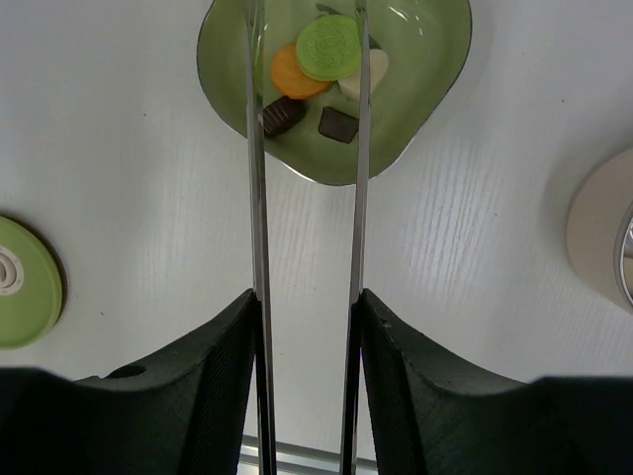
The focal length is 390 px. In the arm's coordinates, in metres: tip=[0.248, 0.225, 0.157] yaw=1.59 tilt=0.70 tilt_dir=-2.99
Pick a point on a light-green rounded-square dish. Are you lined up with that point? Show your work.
Light-green rounded-square dish: at (425, 59)
Where the gripper would land if it went straight down: (329, 233)
Gap right in the image ≈ 0.060 m
Gap up in the image ≈ 0.117 m
Image right, in the arm's axes = (cos(yaw), sin(yaw)) = (cos(1.59), sin(1.59)) = (-0.019, 1.000)
Image up, in the arm's axes = (-sin(yaw), cos(yaw)) = (-1.000, -0.019)
Move = gap right * image right + gap up * image up = 0.060 * (-0.019, 1.000) + 0.117 * (-1.000, -0.019) = (-0.118, 0.058) m
Target = tip + move = (0.248, 0.225) + (-0.118, 0.058) = (0.130, 0.283) m
Distance to move = sqrt((-0.118)^2 + 0.058^2) = 0.131 m
Lined up (within 0.02 m)? 0.131 >= 0.02, so no
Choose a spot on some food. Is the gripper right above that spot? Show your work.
Food: at (292, 72)
Where the gripper would land if it went straight down: (329, 233)
Gap right in the image ≈ -0.024 m
Gap up in the image ≈ 0.106 m
Image right, in the arm's axes = (cos(yaw), sin(yaw)) = (cos(1.59), sin(1.59)) = (-0.019, 1.000)
Image up, in the arm's axes = (-sin(yaw), cos(yaw)) = (-1.000, -0.019)
Move = gap right * image right + gap up * image up = -0.024 * (-0.019, 1.000) + 0.106 * (-1.000, -0.019) = (-0.106, -0.026) m
Target = tip + move = (0.248, 0.225) + (-0.106, -0.026) = (0.142, 0.199) m
Distance to move = sqrt((-0.106)^2 + (-0.026)^2) = 0.109 m
Lined up (within 0.02 m)? 0.109 >= 0.02, so no
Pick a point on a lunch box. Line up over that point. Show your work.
Lunch box: at (598, 233)
Where the gripper would land if it went straight down: (329, 233)
Gap right in the image ≈ 0.163 m
Gap up in the image ≈ 0.012 m
Image right, in the arm's axes = (cos(yaw), sin(yaw)) = (cos(1.59), sin(1.59)) = (-0.019, 1.000)
Image up, in the arm's axes = (-sin(yaw), cos(yaw)) = (-1.000, -0.019)
Move = gap right * image right + gap up * image up = 0.163 * (-0.019, 1.000) + 0.012 * (-1.000, -0.019) = (-0.015, 0.163) m
Target = tip + move = (0.248, 0.225) + (-0.015, 0.163) = (0.233, 0.388) m
Distance to move = sqrt((-0.015)^2 + 0.163^2) = 0.164 m
Lined up before the move (within 0.02 m)? 0.164 >= 0.02, so no
